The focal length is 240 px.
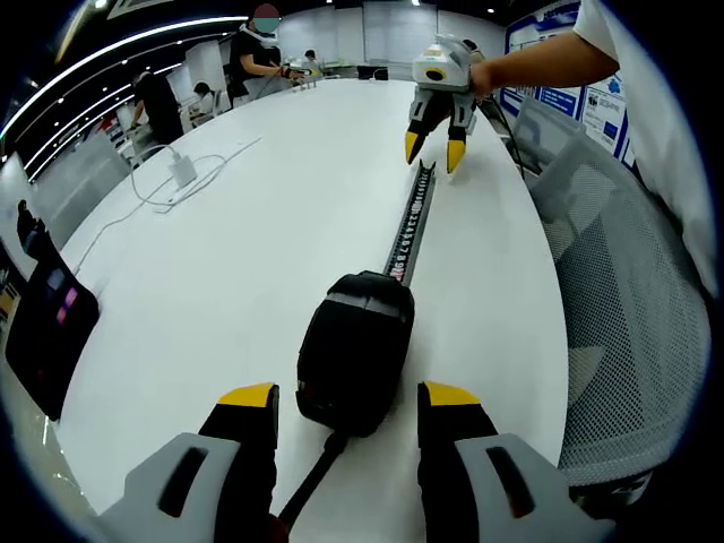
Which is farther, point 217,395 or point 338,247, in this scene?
point 338,247

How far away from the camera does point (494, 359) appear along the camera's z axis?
6.51 inches

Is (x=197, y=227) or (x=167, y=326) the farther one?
(x=197, y=227)

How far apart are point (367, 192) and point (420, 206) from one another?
77mm

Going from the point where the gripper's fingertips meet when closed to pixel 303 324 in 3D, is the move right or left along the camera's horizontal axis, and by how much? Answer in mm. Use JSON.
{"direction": "left", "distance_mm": 46}

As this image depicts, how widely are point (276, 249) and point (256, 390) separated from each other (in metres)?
0.176

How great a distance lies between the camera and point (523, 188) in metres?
0.326

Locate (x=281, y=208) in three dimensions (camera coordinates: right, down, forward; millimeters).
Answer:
(-96, -86, 291)

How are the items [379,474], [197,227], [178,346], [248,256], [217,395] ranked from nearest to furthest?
[379,474], [217,395], [178,346], [248,256], [197,227]

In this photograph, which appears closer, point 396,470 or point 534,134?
point 396,470

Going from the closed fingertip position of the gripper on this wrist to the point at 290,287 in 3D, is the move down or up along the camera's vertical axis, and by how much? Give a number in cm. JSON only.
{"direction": "up", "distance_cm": 4.7}

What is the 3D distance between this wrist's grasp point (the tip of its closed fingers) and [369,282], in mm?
56

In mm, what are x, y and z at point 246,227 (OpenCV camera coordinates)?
(-135, -59, 271)

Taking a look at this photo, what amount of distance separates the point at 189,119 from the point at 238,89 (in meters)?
2.115

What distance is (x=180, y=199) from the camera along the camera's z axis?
1.116 ft

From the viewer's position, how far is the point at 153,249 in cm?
26.2

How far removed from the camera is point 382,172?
0.340 metres

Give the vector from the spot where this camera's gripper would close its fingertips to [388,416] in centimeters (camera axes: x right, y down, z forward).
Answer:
(2.0, 4.0, 3.0)

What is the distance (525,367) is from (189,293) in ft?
1.096

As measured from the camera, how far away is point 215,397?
0.150m

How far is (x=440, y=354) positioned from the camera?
6.78 inches

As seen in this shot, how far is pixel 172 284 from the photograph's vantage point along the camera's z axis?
221 mm

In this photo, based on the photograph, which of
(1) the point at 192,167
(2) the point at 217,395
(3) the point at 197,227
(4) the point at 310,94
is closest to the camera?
(2) the point at 217,395

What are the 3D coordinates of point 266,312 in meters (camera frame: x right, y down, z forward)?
(-0.078, 0.033, 0.199)

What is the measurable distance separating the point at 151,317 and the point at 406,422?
0.275 m

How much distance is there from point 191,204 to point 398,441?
0.431m

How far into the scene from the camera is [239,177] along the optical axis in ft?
1.195
